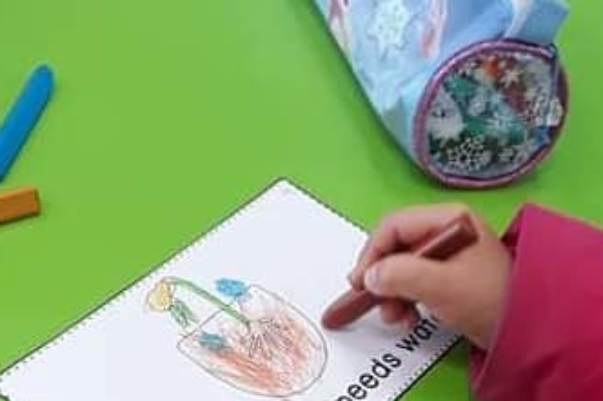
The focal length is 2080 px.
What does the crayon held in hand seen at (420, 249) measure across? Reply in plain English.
A grasp on the crayon held in hand seen at (420, 249) requires a jaw opening of about 12 mm.
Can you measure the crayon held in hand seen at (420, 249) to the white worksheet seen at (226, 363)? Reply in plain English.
Taking depth into account, the crayon held in hand seen at (420, 249) and the white worksheet seen at (226, 363) are 102 mm apart.
